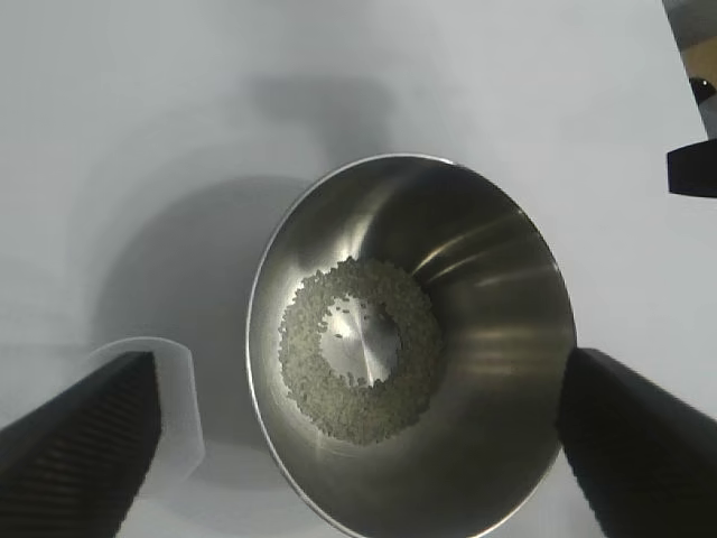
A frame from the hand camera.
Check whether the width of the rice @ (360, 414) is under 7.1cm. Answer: Nope.
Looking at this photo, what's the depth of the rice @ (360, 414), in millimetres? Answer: Roughly 385mm from the viewpoint.
